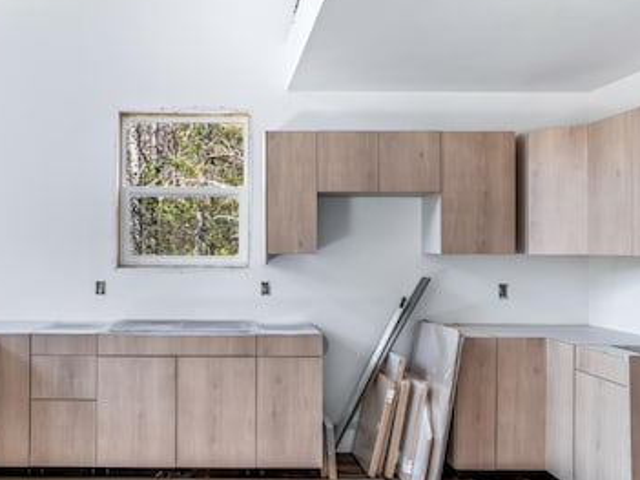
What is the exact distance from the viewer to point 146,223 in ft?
13.8

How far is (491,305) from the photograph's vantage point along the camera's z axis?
4429 mm

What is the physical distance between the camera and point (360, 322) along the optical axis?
4.28m

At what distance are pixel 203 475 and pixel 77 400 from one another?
0.89 meters

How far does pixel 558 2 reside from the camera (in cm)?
292

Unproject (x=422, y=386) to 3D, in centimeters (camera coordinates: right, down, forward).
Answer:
(60, 89, 384)

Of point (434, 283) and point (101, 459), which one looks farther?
point (434, 283)

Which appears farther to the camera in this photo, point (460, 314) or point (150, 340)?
point (460, 314)

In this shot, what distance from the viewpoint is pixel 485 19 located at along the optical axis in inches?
122

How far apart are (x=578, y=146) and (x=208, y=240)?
235 centimetres

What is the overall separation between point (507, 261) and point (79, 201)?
9.61 feet

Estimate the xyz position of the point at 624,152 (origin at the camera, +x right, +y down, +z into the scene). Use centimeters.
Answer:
(156, -45, 353)

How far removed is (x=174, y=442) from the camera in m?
3.58

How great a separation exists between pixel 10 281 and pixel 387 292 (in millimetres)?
2547

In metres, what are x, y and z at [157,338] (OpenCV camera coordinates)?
(-0.97, 0.59, 3.59)

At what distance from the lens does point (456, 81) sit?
416 centimetres

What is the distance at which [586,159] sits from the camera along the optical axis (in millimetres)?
3876

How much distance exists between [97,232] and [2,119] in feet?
3.25

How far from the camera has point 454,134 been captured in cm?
406

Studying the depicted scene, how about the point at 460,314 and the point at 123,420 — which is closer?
the point at 123,420

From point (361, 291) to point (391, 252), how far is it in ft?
1.07
